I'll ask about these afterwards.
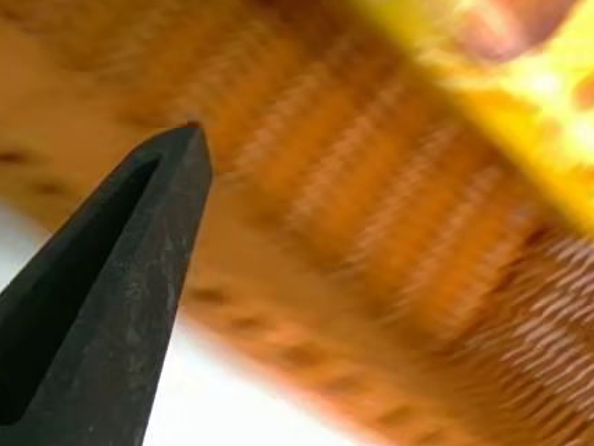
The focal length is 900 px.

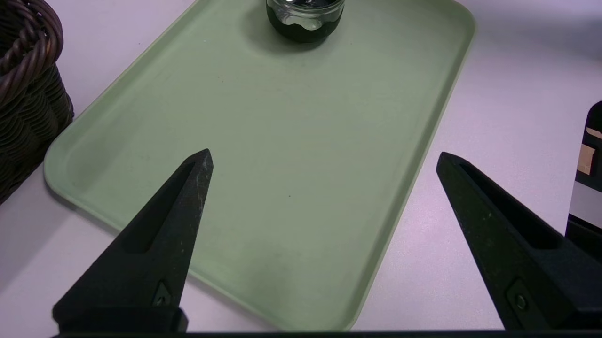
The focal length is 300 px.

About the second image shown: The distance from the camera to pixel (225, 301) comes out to 21.9 centimetres.
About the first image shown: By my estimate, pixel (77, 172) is 19.9 centimetres from the camera.
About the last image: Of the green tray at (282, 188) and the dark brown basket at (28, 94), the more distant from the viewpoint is the green tray.
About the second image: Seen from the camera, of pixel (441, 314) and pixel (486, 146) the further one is pixel (486, 146).
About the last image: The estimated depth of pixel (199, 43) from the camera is 29.8 centimetres.
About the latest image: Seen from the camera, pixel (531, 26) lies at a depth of 35.9 centimetres.
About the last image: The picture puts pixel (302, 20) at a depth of 27.2 centimetres.
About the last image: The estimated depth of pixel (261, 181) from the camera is 25.2 centimetres.
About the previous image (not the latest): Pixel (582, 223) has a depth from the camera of 26.3 centimetres.
